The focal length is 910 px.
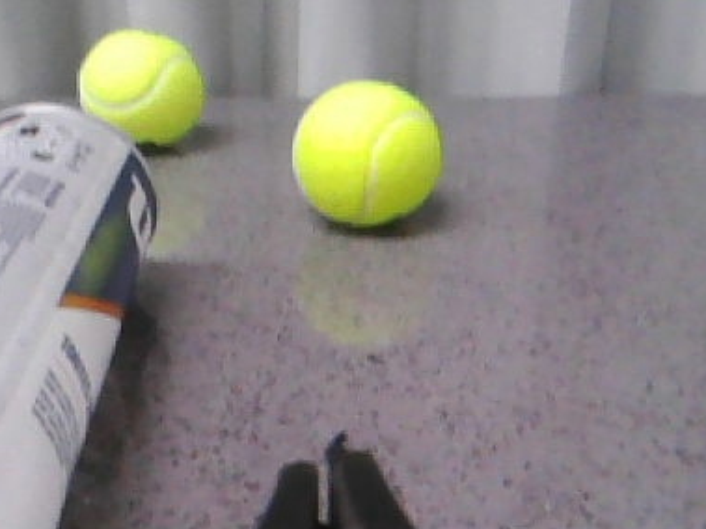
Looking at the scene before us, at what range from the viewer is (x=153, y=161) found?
50.0 centimetres

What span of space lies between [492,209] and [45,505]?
300mm

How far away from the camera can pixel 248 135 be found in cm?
55.1

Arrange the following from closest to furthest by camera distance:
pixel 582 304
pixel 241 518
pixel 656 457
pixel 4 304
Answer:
1. pixel 4 304
2. pixel 241 518
3. pixel 656 457
4. pixel 582 304

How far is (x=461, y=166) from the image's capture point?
0.505 m

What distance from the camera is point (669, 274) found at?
0.387 meters

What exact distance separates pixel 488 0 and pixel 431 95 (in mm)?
75

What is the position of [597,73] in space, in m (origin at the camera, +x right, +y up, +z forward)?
(0.174, 0.136, 0.667)

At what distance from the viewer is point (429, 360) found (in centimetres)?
31.6

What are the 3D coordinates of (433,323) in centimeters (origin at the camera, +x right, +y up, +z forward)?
(3.0, -2.2, 34.2)

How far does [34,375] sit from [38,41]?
48.6 cm

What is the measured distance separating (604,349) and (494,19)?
36.5 cm

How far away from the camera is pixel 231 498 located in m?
0.247

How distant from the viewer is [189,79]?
20.02 inches

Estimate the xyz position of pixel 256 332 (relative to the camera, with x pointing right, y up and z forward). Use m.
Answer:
(-0.035, -0.025, 0.330)

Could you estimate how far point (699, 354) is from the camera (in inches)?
12.85

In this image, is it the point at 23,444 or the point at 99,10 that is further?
the point at 99,10

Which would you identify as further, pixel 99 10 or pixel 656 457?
pixel 99 10

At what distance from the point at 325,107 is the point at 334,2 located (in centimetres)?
23.7

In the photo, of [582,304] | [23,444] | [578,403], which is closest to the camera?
[23,444]

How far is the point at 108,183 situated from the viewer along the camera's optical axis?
0.297 m

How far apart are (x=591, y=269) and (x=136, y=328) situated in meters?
0.188

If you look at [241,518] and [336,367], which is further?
[336,367]
